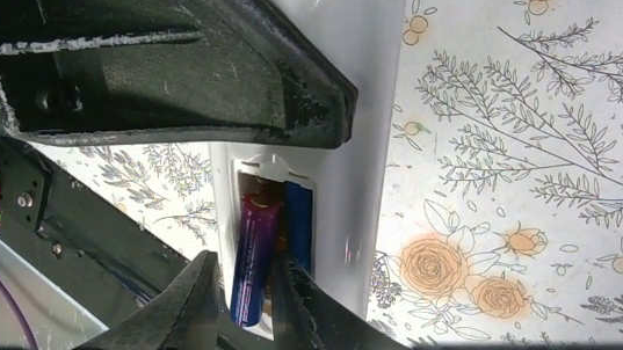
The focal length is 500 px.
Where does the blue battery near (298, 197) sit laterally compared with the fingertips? Right: 0.014 m.
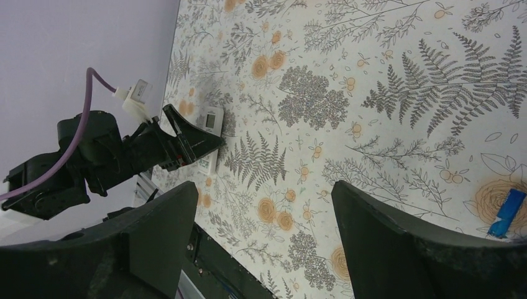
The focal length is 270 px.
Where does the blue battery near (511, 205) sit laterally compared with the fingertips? Right: 0.201 m.
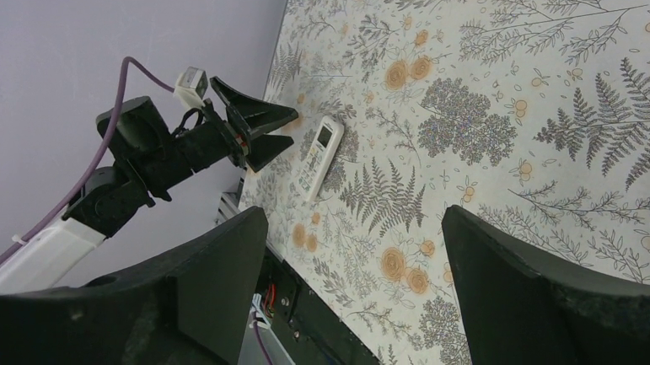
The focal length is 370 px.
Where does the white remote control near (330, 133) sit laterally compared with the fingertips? Left: 0.039 m.
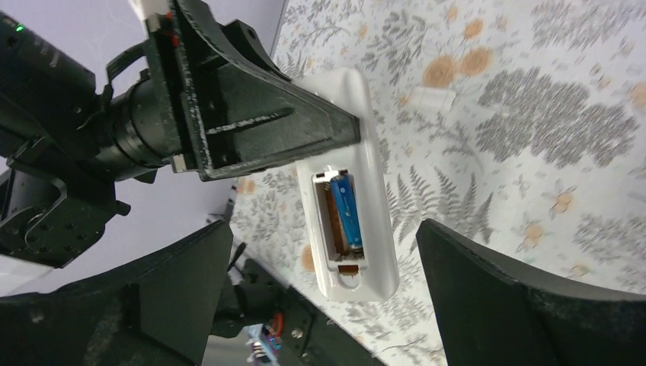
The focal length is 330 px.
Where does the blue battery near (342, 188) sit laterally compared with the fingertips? Right: 0.009 m.
